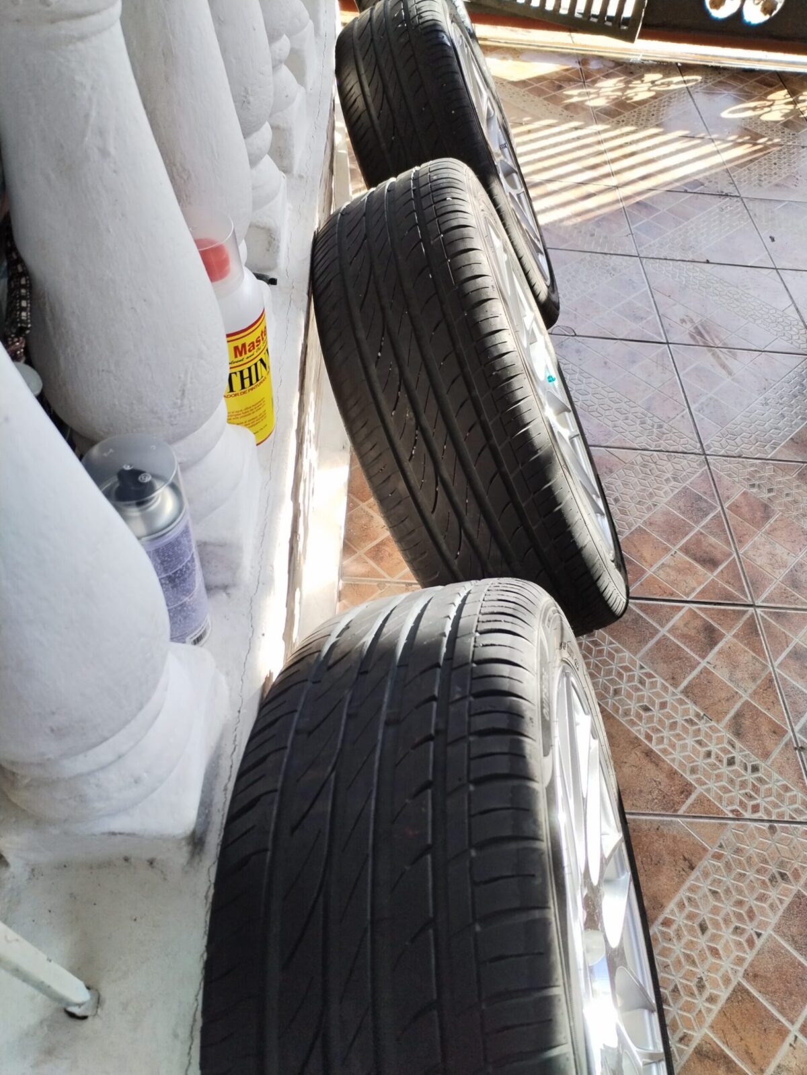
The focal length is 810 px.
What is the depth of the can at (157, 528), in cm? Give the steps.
Edges: (102, 441), (204, 641)
True size ~ 16.8 cm
Size in pixels = sqrt((204 - 102)**2 + (641 - 441)**2) = 225 px
Distance from the camera = focal length * true size / size in pixels = 810 * 16.8 / 225 = 60.5 cm
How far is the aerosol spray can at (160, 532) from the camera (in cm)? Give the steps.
Edges: (103, 440), (204, 640)
True size ~ 16.8 cm
Size in pixels = sqrt((204 - 103)**2 + (640 - 440)**2) = 224 px
Distance from the camera = focal length * true size / size in pixels = 810 * 16.8 / 224 = 60.8 cm
